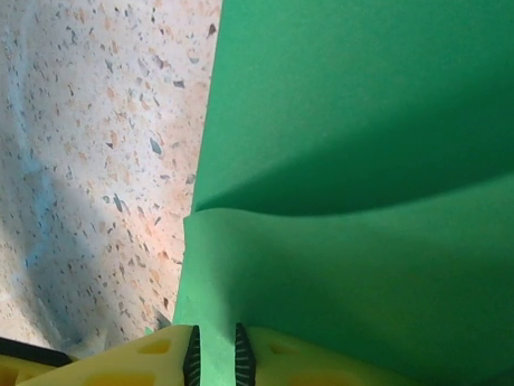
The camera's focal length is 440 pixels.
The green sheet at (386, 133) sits 5.8cm from the gripper's fingertips.
